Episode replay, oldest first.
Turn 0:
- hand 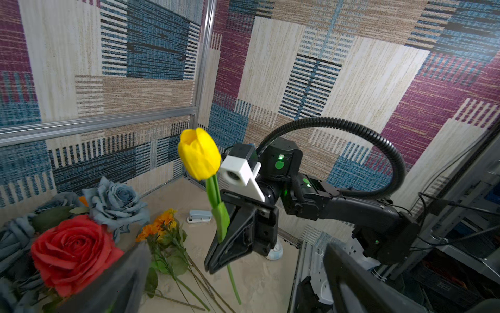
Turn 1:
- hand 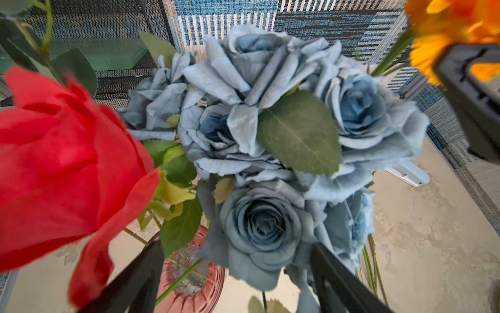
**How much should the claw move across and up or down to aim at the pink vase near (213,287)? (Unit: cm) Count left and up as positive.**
[3.1, -12.2]

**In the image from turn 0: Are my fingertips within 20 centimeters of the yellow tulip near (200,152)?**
yes

